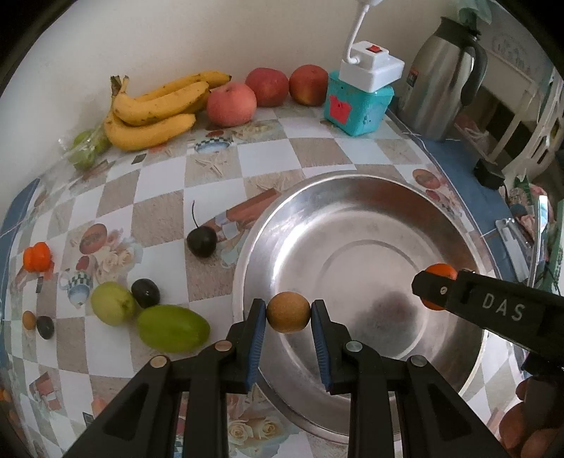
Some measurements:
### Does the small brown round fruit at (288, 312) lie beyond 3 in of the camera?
yes

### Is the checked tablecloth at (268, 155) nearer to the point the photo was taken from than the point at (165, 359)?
no

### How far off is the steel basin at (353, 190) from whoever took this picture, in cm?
19.8 cm

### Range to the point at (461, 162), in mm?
293 mm

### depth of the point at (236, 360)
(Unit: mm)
72 mm

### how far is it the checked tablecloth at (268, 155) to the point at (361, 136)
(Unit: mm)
150 mm

